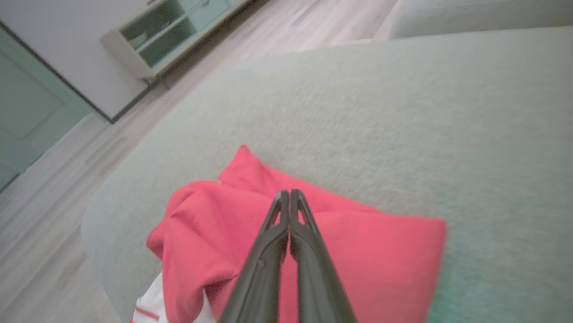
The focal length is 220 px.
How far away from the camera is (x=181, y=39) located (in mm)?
1844

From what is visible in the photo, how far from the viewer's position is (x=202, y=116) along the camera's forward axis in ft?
1.24

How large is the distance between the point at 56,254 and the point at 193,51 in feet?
6.87

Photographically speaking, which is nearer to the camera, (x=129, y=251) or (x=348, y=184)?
(x=348, y=184)

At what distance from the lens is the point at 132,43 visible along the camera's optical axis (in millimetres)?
1606

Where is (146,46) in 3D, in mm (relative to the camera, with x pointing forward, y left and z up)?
(1637, 1071, 1011)

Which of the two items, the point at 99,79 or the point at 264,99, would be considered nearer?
the point at 264,99

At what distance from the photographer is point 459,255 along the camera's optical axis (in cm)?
12.4

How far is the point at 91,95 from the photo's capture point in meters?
1.67

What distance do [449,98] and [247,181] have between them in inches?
7.61

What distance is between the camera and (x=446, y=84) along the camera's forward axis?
203 mm

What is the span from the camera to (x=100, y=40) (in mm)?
1589

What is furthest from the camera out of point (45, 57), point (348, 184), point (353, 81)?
point (45, 57)

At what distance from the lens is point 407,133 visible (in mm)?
184

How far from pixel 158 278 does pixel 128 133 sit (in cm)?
179.2

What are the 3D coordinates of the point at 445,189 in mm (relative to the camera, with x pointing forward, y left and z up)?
(146, -107, -7)

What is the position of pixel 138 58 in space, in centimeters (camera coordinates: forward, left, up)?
(161.4, 110.9, 90.5)

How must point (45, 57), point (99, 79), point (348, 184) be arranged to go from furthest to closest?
point (99, 79) → point (45, 57) → point (348, 184)

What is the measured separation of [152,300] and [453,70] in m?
0.35

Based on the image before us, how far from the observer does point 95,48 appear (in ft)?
5.20

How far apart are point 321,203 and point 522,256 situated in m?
0.12

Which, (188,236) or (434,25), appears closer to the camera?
(188,236)

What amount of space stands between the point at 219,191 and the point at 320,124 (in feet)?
0.41
